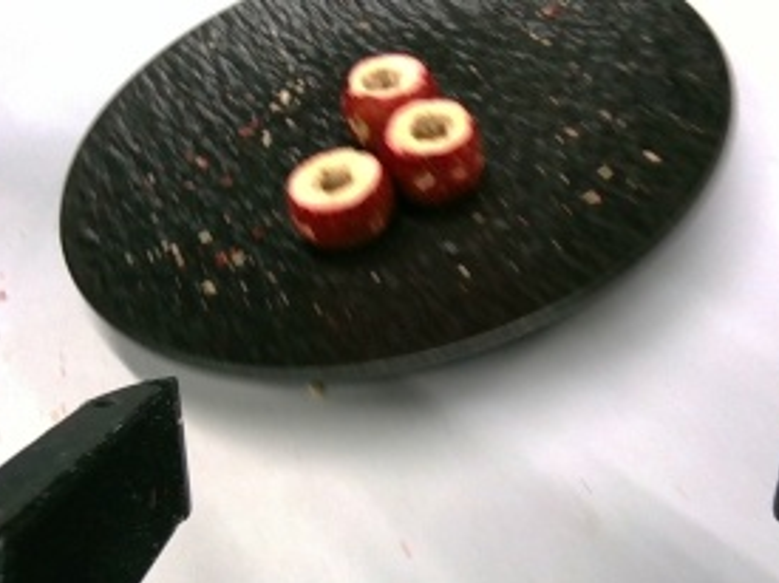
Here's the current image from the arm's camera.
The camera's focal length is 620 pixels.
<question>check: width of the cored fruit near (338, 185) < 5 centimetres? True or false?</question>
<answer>true</answer>
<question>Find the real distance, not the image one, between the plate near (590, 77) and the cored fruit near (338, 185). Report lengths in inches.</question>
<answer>3.5 inches or so.</answer>
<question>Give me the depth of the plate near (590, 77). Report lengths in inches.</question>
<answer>Roughly 7.7 inches.</answer>
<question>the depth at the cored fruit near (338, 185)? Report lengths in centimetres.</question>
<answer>I'd estimate 17.5 centimetres.</answer>
